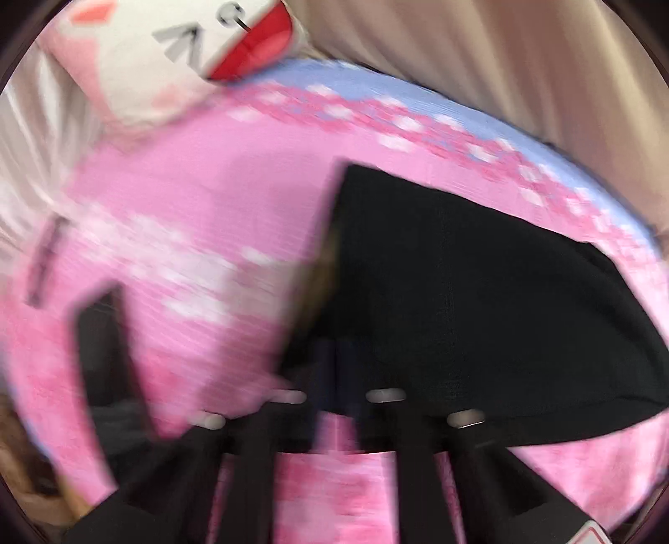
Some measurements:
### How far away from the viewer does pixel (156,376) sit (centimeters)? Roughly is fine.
It's 14 cm away.

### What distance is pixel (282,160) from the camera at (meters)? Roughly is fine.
0.23 m.

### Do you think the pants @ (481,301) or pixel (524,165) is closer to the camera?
It's the pants @ (481,301).

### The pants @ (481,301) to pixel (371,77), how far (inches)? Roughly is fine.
Roughly 16 in.

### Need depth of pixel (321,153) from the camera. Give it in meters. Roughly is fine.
Roughly 0.24 m.

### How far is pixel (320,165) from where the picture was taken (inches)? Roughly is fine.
Roughly 9 in.

